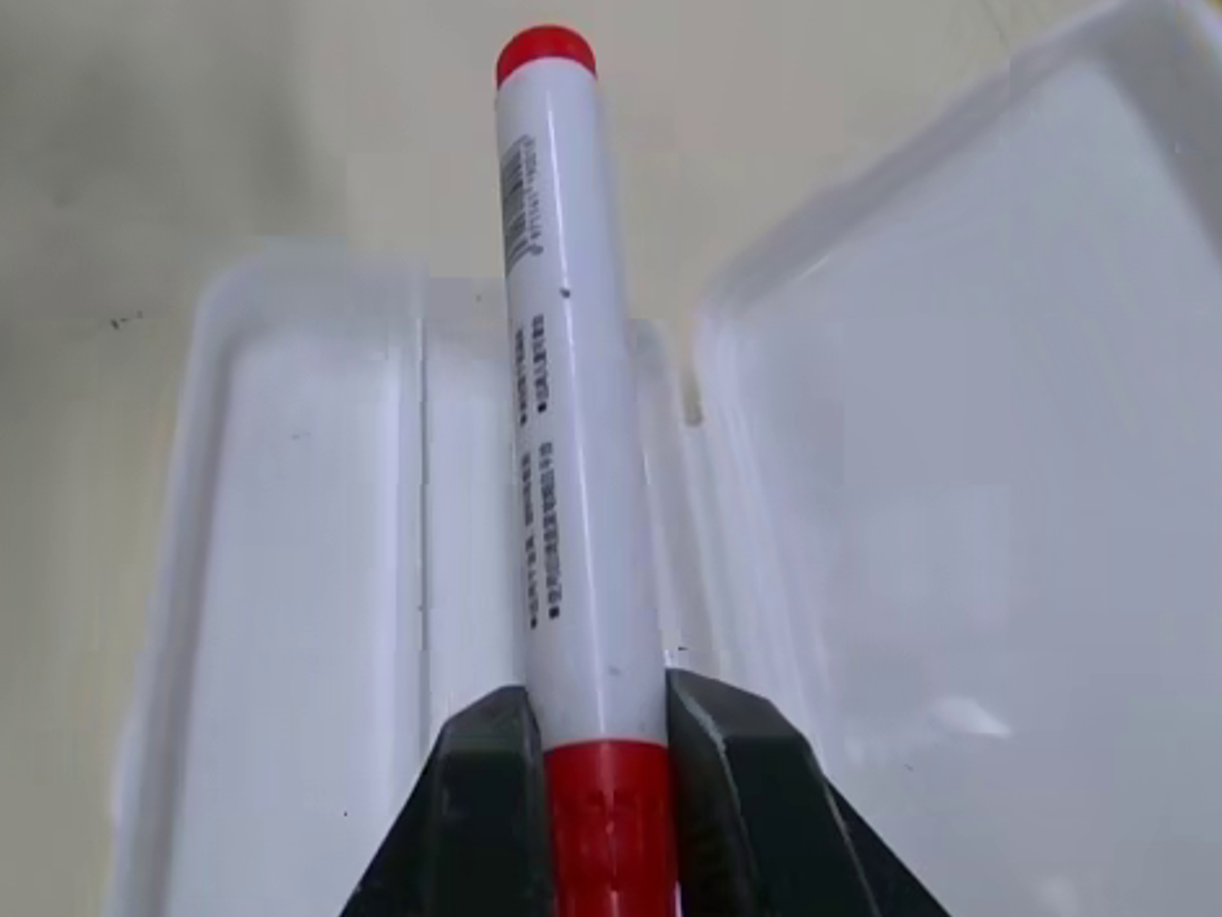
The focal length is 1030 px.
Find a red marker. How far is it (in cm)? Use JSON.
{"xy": [591, 589], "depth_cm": 9.6}
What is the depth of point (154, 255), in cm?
19.9
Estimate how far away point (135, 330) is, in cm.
18.9
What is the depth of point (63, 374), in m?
0.179
